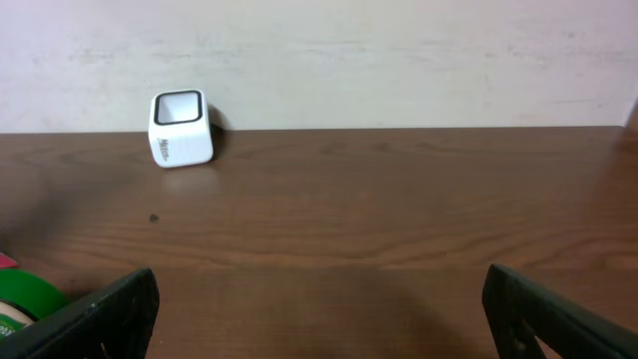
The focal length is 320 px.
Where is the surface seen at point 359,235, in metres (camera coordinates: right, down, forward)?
(0.048, 0.064, 0.358)

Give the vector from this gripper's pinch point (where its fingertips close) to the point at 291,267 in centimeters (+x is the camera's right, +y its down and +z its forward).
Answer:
(-2.4, 5.4, 22.6)

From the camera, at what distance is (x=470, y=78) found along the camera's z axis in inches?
22.21

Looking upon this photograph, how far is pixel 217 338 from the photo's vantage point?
259 millimetres

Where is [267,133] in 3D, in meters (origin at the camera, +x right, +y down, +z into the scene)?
(-0.090, -0.084, 0.604)

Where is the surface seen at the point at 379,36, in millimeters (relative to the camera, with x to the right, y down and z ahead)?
(105, -235, 534)

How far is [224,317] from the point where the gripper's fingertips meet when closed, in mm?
213

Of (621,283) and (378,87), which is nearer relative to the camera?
(621,283)

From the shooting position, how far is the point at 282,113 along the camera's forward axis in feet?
1.983

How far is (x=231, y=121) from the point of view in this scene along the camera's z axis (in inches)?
24.24

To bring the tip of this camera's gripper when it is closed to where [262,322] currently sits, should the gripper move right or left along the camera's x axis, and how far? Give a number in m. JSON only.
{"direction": "left", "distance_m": 0.045}

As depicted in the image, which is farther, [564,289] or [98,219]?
[98,219]

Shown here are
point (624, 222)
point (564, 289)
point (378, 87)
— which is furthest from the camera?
point (378, 87)

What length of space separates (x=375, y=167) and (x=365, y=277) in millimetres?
215

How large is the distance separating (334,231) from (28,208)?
1.324 feet

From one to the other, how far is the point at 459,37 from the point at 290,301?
49.4 cm

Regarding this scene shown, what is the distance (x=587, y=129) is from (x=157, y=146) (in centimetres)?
73.6

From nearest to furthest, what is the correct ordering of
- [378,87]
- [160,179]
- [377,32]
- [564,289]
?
[564,289] < [160,179] < [377,32] < [378,87]

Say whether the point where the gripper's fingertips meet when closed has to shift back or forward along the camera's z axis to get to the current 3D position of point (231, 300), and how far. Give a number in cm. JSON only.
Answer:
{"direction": "forward", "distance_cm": 19.4}

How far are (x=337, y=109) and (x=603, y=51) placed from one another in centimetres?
45.4

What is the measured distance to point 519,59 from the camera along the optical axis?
21.51 inches

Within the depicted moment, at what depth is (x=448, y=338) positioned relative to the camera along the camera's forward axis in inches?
9.94

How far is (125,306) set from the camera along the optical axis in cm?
7.7

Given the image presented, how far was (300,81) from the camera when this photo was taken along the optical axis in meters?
0.574

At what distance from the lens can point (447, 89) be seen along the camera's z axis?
1.883ft

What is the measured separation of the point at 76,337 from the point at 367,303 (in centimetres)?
25.1

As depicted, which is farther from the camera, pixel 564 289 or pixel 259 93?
pixel 259 93
